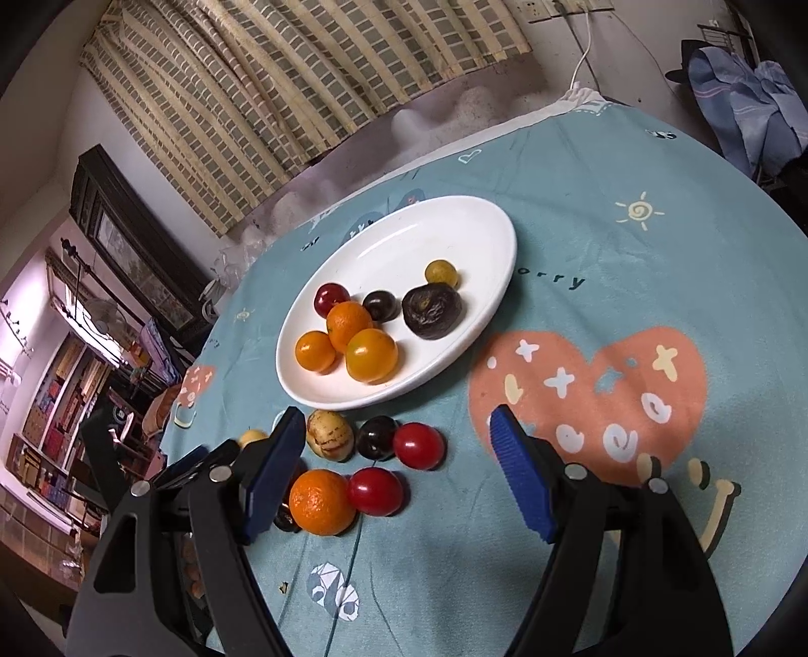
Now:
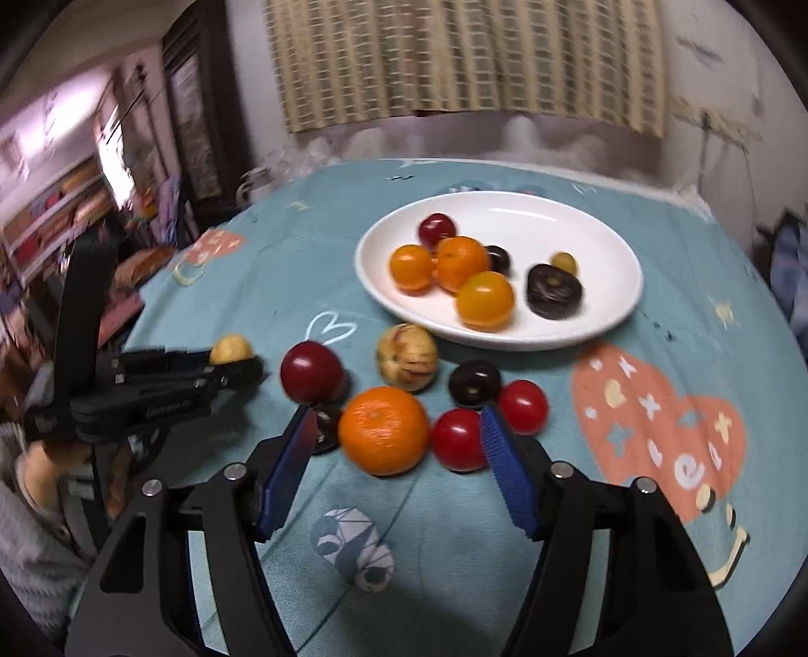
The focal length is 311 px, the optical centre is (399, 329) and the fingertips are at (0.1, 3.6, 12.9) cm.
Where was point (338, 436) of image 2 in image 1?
[293, 517]
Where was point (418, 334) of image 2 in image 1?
[322, 418]
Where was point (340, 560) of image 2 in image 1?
[326, 602]
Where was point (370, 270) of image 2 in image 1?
[287, 368]
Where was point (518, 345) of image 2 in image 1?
[407, 387]
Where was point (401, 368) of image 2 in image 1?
[321, 448]
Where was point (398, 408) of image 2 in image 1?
[313, 487]
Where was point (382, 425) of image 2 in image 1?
[307, 503]
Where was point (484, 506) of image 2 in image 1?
[411, 539]
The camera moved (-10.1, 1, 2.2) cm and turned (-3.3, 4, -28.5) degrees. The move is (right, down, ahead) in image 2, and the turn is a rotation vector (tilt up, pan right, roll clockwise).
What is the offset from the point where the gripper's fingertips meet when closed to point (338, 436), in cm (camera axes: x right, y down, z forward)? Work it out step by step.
Same point in image 1: (293, 517)
Lens distortion: too large to triangulate
Depth by eye ≈ 15.9 cm
Right of the camera ≈ -3.3 cm
Down from the camera ≈ 5.8 cm
Offset = (right, down, depth) - fingertips = (-3.3, 5.8, 15.9) - (0.1, 3.6, 12.9) = (-3.4, 2.2, 3.0) cm
Between the fingers? no
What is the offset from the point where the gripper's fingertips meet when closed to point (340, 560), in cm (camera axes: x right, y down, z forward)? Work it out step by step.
Same point in image 1: (326, 602)
Lens distortion: too large to triangulate
Depth by eye ≈ 11.4 cm
Right of the camera ≈ -2.8 cm
Down from the camera ≈ 10.8 cm
Offset = (right, down, depth) - fingertips = (-2.8, 10.8, 11.4) - (0.1, 3.6, 12.9) = (-2.9, 7.2, -1.5) cm
Between the fingers? no
